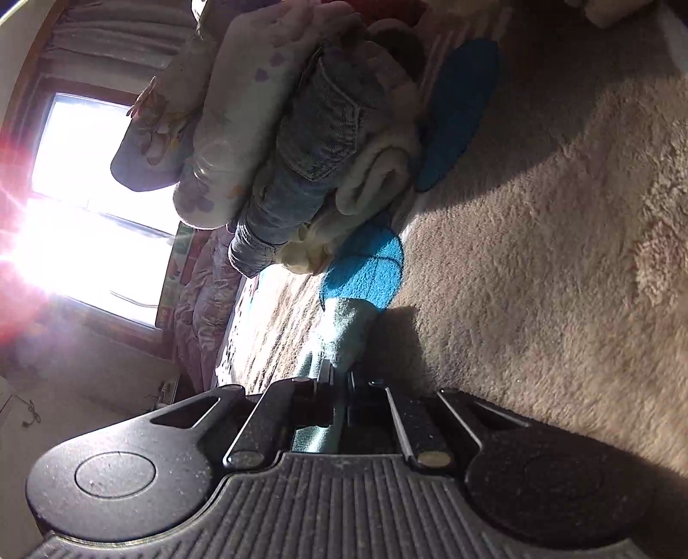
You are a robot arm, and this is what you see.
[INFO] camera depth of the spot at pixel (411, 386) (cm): 12
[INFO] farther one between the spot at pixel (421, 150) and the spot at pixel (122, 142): spot at pixel (122, 142)
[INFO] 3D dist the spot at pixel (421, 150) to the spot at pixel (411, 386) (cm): 13
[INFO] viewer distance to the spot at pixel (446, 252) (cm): 13
